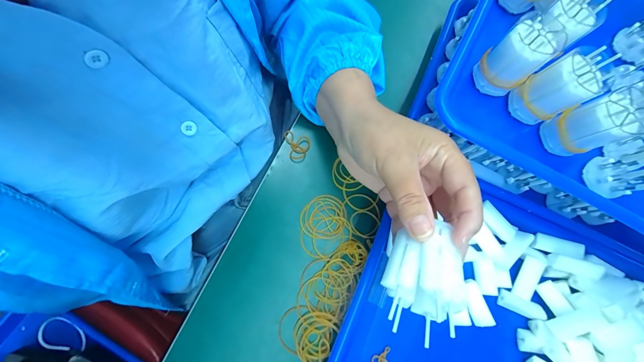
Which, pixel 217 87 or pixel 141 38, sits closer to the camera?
pixel 141 38

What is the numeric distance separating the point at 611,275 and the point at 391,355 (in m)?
0.25

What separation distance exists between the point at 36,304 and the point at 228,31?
27.7cm

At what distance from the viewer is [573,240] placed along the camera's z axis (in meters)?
0.30

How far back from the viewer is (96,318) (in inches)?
18.77

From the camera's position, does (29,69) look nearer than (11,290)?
Yes

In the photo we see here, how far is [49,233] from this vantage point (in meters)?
0.17

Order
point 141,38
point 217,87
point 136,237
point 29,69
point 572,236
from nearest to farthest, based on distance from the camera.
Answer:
1. point 29,69
2. point 141,38
3. point 217,87
4. point 136,237
5. point 572,236

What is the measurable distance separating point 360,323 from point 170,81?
0.28 m

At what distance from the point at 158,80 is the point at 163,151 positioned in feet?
0.19

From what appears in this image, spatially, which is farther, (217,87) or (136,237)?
(136,237)

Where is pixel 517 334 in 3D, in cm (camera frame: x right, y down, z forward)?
(21.0, 16.4, 29.6)

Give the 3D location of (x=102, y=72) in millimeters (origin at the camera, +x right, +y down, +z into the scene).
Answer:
(-141, -69, 177)

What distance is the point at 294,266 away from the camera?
293 millimetres

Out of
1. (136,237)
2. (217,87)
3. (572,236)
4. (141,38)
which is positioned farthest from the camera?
(572,236)

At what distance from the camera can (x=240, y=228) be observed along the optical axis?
0.987 ft

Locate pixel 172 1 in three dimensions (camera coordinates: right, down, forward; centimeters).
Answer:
(-9.2, -11.1, 17.0)

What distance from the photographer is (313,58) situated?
0.26 m

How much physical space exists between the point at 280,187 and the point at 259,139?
0.191 feet

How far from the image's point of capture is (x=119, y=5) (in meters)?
0.16

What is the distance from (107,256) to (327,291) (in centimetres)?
19.6

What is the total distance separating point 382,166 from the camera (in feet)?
0.66

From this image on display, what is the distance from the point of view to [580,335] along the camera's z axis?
0.28 metres
